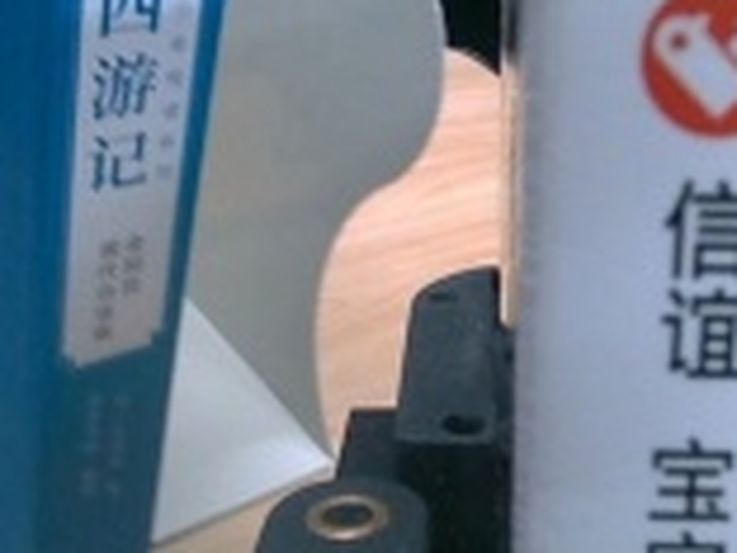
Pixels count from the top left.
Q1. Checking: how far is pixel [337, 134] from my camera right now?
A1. About 30.4 cm from the camera.

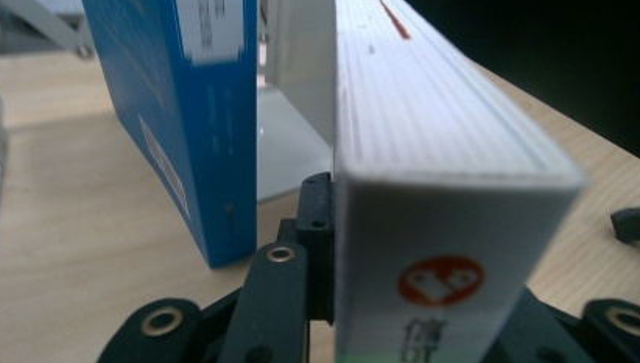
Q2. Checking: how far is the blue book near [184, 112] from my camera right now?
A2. About 11.4 cm from the camera.

